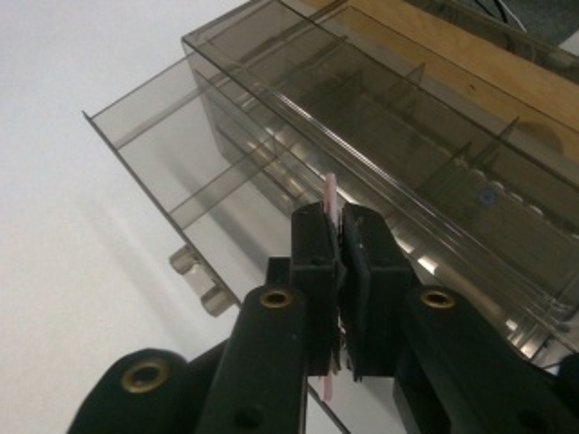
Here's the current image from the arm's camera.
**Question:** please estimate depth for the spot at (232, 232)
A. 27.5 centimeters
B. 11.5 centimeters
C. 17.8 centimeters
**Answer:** A

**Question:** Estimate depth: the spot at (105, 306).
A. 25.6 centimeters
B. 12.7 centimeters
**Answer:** A

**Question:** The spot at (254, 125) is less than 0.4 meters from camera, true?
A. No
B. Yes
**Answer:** B

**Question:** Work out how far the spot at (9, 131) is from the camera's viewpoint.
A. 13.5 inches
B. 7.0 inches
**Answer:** A

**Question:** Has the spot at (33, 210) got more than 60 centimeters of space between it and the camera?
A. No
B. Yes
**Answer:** A

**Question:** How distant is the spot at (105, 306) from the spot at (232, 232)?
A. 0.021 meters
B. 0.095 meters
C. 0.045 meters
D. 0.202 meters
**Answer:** B

